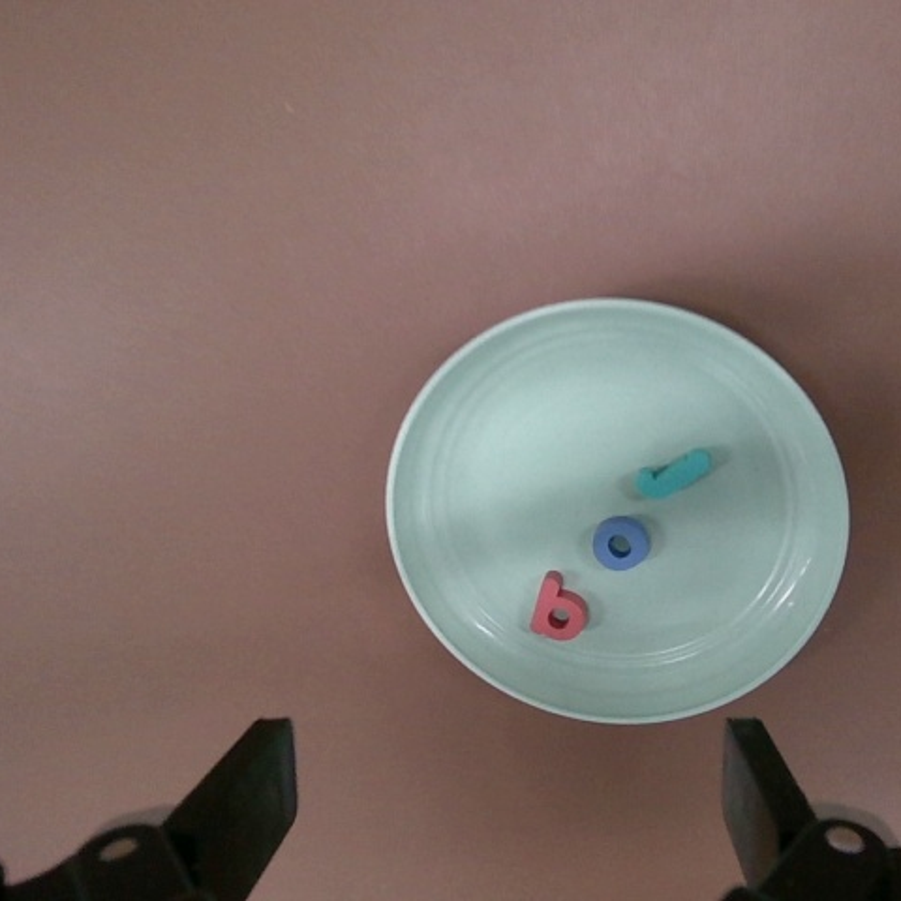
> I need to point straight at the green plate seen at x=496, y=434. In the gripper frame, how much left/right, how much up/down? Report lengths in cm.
Left by 1.7 cm, up by 5.9 cm.
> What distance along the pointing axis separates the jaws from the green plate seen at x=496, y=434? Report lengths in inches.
6.5 in.
